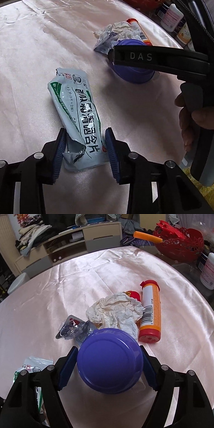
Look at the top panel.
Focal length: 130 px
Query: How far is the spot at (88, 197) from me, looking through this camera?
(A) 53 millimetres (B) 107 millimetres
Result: (B)
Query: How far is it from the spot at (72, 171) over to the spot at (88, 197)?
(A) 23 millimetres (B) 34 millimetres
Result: (B)
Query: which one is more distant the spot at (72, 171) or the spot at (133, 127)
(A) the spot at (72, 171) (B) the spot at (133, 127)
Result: (B)
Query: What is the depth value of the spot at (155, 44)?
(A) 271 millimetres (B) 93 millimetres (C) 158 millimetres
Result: (A)
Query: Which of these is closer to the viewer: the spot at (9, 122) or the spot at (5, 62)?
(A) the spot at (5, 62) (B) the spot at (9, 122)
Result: (B)
